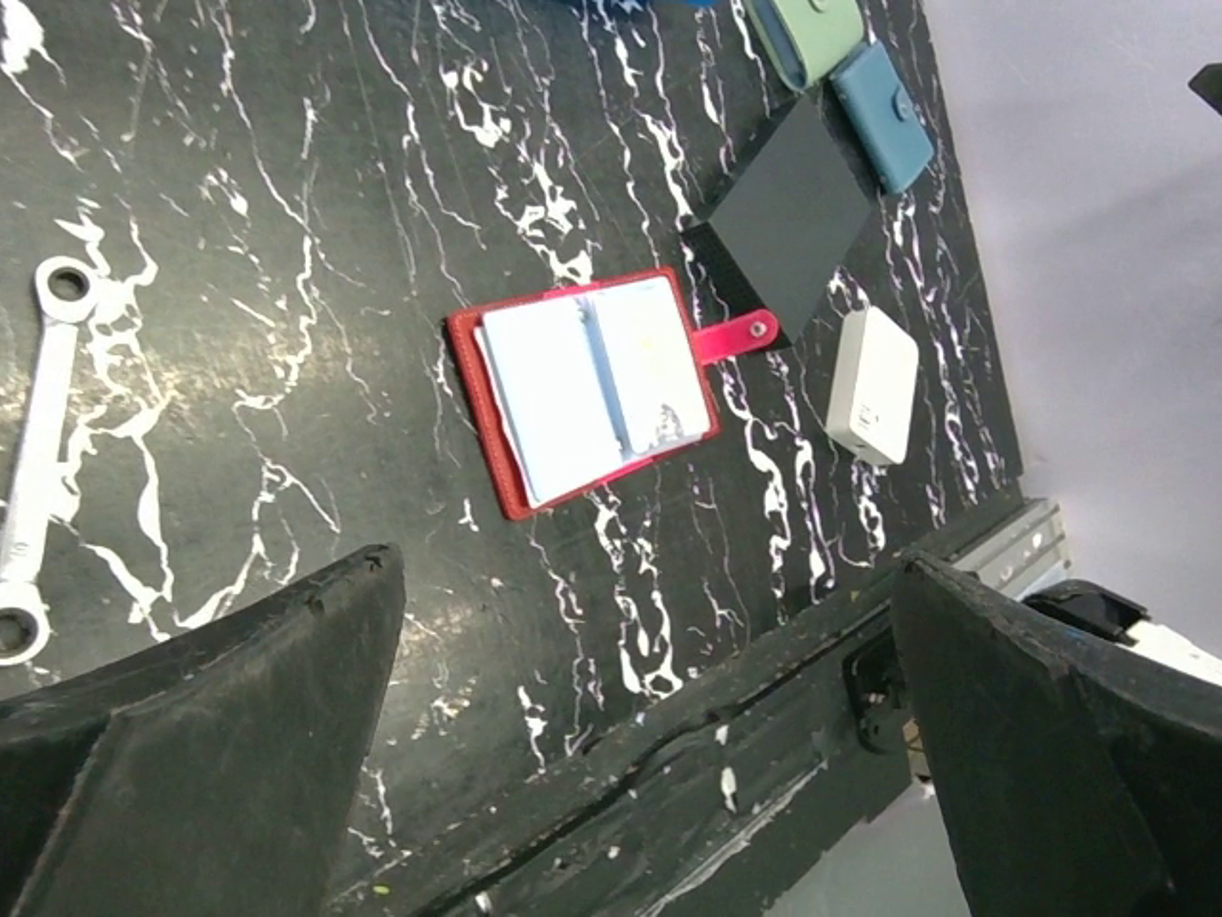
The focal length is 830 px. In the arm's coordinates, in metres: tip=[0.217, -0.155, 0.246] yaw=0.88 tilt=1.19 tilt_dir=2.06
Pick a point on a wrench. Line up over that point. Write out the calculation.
Wrench: pixel (31, 459)
Where the gripper would land: (225, 578)
Gap right in the picture ≈ -0.065 m
Gap up in the picture ≈ 0.038 m
Picture right, in the arm's axes = (cos(yaw), sin(yaw)) = (cos(0.88), sin(0.88)) = (0.637, 0.771)
Picture up, in the arm's axes = (-sin(yaw), cos(yaw)) = (-0.771, 0.637)
Move = gap right × picture right + gap up × picture up = -0.065 × (0.637, 0.771) + 0.038 × (-0.771, 0.637) = (-0.071, -0.026) m
New position = tip + move = (0.217, -0.155) + (-0.071, -0.026) = (0.146, -0.181) m
Distance to move = √((-0.071)² + (-0.026)²) = 0.076 m
Already lined up (within 0.02 m)? 0.076 ≥ 0.02, so no
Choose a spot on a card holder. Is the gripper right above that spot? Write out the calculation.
Card holder: pixel (598, 388)
Where the gripper would land: (225, 578)
Gap right in the picture ≈ 0.172 m
Gap up in the picture ≈ 0.102 m
Picture right, in the arm's axes = (cos(yaw), sin(yaw)) = (cos(0.88), sin(0.88)) = (0.637, 0.771)
Picture up, in the arm's axes = (-sin(yaw), cos(yaw)) = (-0.771, 0.637)
Move = gap right × picture right + gap up × picture up = 0.172 × (0.637, 0.771) + 0.102 × (-0.771, 0.637) = (0.031, 0.198) m
New position = tip + move = (0.217, -0.155) + (0.031, 0.198) = (0.248, 0.043) m
Distance to move = √(0.031² + 0.198²) = 0.200 m
Lined up (within 0.02 m)? 0.200 ≥ 0.02, so no
